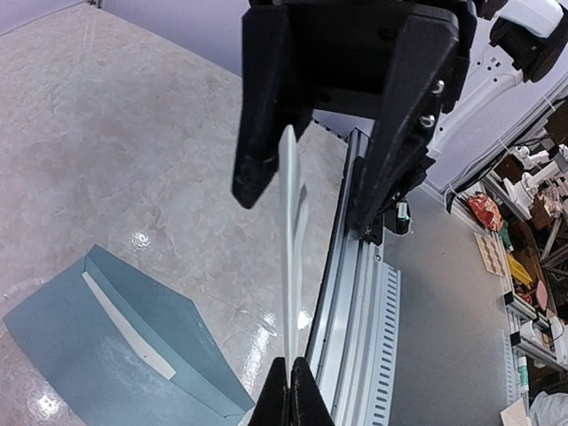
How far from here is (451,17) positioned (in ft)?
0.284

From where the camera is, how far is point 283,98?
11.5 centimetres

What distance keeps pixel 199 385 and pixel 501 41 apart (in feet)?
1.792

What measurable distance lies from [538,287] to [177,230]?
293.2 centimetres

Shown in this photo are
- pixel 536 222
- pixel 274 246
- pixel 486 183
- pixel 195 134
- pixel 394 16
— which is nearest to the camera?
pixel 394 16

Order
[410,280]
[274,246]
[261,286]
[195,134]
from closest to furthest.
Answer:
1. [261,286]
2. [274,246]
3. [195,134]
4. [410,280]

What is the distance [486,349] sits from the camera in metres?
0.482

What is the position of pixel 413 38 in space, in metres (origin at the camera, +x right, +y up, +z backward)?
(0.044, 0.060, -0.090)

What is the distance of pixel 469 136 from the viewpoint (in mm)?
616

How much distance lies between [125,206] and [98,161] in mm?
75

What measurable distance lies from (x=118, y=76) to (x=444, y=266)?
679 millimetres

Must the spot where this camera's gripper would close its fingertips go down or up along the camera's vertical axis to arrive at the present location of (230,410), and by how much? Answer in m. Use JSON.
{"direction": "down", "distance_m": 0.135}

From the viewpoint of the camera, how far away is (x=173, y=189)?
36.6 cm

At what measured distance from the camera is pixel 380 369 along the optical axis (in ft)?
1.163

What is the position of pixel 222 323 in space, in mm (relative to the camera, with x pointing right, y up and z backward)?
(-64, -112, -303)

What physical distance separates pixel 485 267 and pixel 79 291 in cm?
79.3

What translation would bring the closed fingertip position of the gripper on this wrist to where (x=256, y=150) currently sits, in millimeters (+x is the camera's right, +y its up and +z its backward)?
(-12, 73, -17)

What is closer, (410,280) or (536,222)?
(410,280)

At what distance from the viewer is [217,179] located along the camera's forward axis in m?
0.409

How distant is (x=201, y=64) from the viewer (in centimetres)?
55.6

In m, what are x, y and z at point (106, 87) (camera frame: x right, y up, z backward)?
(-0.276, 0.195, -0.403)

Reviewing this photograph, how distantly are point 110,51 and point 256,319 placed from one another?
20.29 inches

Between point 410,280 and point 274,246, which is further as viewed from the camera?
point 410,280

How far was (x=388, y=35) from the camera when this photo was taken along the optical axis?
4.09 inches

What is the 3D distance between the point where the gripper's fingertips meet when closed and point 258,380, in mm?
225

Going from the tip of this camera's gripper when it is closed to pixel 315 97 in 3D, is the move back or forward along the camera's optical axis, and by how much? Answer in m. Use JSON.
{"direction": "forward", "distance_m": 0.051}
